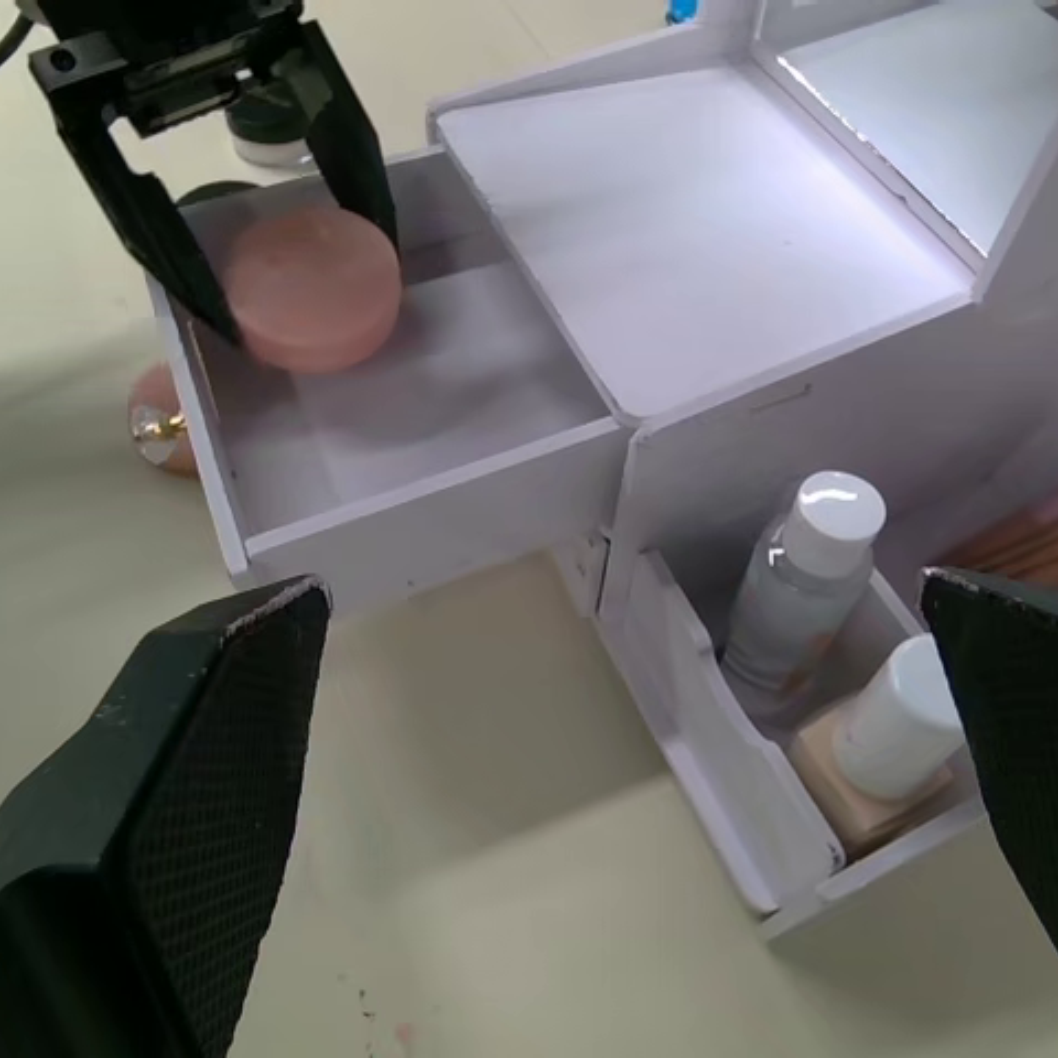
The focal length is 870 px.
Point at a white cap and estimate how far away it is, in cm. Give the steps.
Pixel: (893, 737)
Edges: (867, 686), (941, 761)
Size in pixels = √((941 - 867)² + (761 - 686)²) = 105 px
True size ≈ 2.3 cm
Distance = focal length · true size / size in pixels = 870 · 2.3 / 105 = 19.1 cm
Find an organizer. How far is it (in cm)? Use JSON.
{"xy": [688, 298], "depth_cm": 25.1}
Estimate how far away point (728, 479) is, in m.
0.25
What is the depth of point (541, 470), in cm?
22.7
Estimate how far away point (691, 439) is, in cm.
22.9
